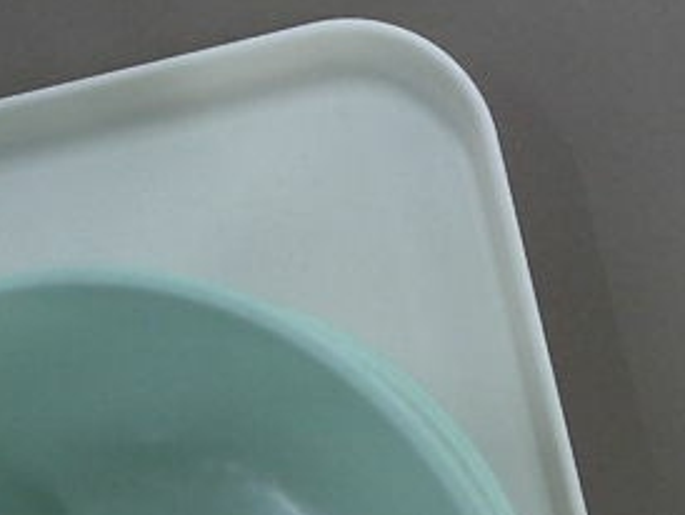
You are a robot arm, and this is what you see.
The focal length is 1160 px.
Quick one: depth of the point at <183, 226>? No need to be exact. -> The camera is 27cm from the point at <183, 226>.
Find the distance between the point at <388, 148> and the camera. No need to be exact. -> It's roughly 26cm from the lens.
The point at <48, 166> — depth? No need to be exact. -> About 28cm from the camera.
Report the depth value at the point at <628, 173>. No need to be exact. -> It's roughly 26cm from the lens.
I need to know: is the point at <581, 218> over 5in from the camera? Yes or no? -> Yes
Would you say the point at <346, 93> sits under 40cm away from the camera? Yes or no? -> Yes
